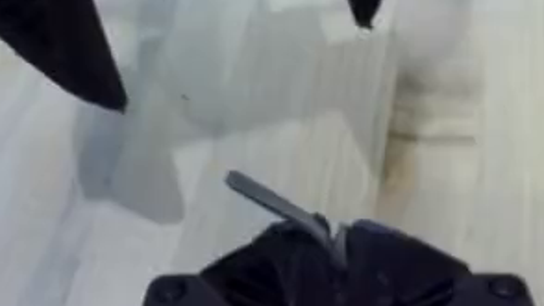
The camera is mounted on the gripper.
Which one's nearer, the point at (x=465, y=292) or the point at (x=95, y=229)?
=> the point at (x=465, y=292)
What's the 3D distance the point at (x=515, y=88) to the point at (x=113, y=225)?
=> roughly 8.7 inches
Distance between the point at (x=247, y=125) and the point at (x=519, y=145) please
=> roughly 5.6 inches
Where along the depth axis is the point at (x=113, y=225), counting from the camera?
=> roughly 13.6 inches
